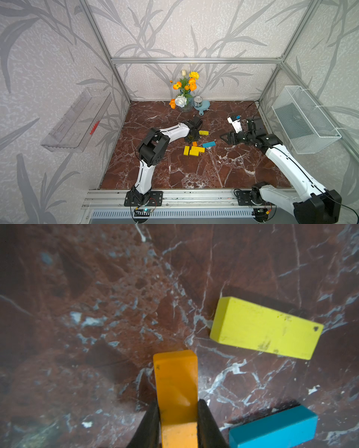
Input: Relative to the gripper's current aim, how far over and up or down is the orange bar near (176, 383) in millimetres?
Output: Left by 2 mm / up by 24 mm.
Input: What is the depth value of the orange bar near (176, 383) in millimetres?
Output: 83 mm.
